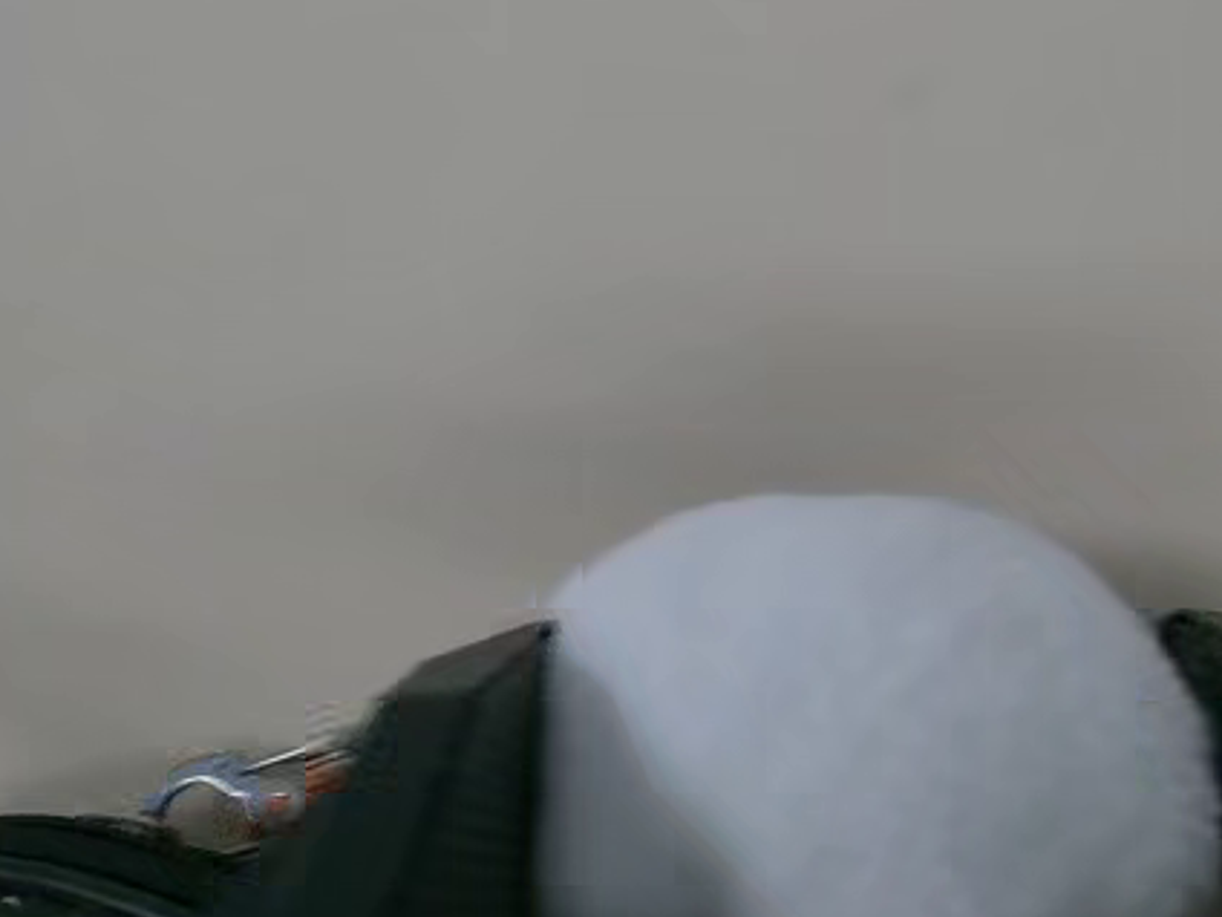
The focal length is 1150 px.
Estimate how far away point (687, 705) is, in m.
0.083
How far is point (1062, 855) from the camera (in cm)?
7.6
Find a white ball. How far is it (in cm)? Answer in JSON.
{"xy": [886, 843], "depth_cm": 7.6}
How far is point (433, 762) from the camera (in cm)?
7.2
